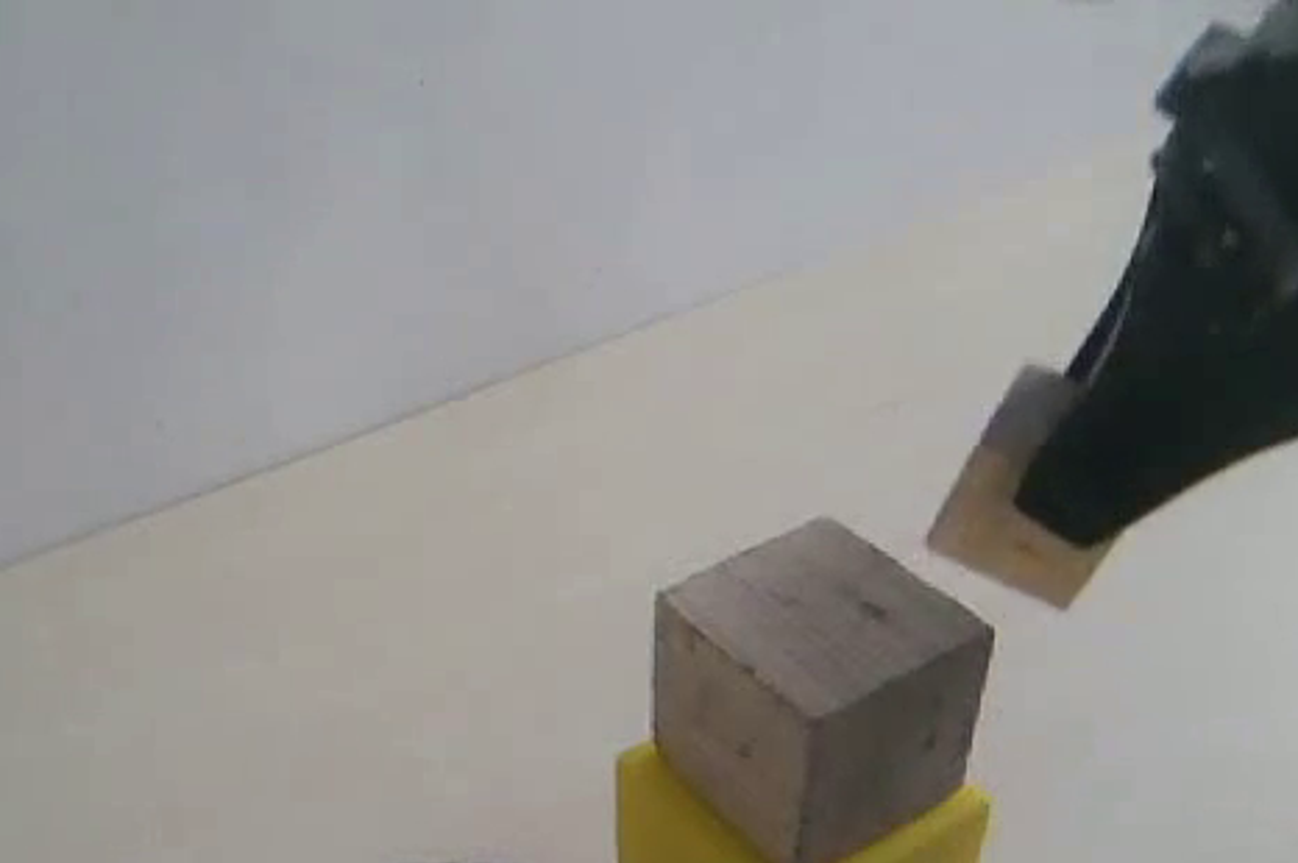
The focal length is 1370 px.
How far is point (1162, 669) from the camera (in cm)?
53.9
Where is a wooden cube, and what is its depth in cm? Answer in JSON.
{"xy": [817, 675], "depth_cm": 27.4}
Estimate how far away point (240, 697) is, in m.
0.57
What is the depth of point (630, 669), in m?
0.56
